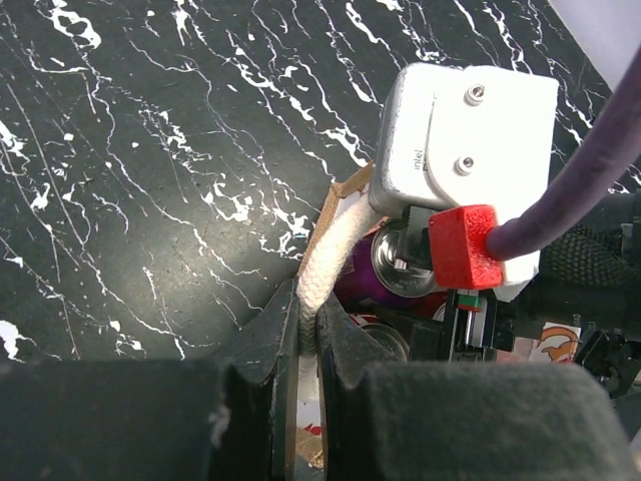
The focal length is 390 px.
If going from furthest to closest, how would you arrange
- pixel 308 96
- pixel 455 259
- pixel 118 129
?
pixel 308 96
pixel 118 129
pixel 455 259

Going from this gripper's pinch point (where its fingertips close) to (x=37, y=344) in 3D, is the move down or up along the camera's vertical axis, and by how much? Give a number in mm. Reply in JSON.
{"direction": "down", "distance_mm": 54}

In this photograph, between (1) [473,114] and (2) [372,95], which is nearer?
(1) [473,114]

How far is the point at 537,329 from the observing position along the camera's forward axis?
0.175 meters

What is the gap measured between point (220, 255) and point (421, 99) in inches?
10.05

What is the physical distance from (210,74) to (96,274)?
7.86 inches

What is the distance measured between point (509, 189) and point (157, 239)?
0.280 m

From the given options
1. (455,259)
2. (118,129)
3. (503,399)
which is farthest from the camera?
(118,129)

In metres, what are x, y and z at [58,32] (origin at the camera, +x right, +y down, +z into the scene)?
(-0.210, -0.173, 0.319)

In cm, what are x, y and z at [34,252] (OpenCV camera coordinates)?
(-20.6, 0.7, 28.7)

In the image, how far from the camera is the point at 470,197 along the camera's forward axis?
0.099 m

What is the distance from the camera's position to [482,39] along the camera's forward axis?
1.563ft

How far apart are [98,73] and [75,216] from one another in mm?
123

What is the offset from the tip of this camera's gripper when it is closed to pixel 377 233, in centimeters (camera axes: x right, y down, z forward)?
(4.3, -2.5, 10.3)

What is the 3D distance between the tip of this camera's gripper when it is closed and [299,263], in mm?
203

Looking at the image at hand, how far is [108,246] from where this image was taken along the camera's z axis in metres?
0.304

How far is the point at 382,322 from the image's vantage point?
0.247 metres

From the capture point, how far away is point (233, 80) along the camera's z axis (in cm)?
36.1

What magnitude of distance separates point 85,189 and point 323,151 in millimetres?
207

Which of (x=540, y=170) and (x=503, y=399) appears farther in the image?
(x=540, y=170)

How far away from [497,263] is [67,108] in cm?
34.6

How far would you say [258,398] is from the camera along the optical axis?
0.202 feet

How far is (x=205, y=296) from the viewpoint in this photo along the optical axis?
32.1cm

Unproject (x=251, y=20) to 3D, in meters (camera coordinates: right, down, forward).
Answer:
(-0.059, -0.216, 0.378)

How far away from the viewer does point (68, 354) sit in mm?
283

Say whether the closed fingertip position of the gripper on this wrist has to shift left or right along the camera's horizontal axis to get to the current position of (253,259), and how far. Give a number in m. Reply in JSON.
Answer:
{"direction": "left", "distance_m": 0.049}

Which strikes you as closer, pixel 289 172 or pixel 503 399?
pixel 503 399
